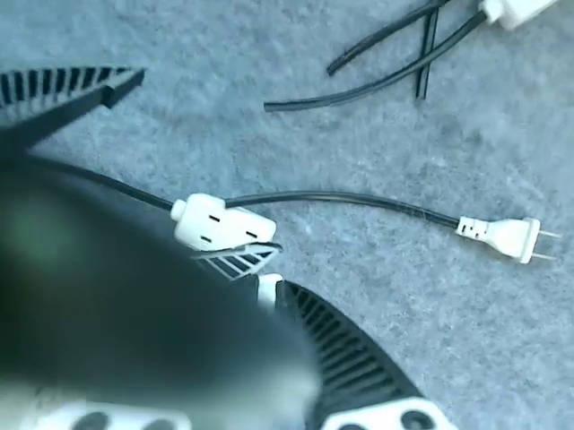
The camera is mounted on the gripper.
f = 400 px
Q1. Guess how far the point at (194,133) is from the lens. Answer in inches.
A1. 9.0 in

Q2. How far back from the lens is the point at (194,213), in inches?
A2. 8.5 in

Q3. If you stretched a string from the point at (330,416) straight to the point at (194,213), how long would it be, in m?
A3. 0.156 m

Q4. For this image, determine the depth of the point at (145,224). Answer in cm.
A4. 23.4 cm

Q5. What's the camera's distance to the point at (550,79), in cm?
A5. 21.4 cm

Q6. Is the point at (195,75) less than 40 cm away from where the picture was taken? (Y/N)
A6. Y

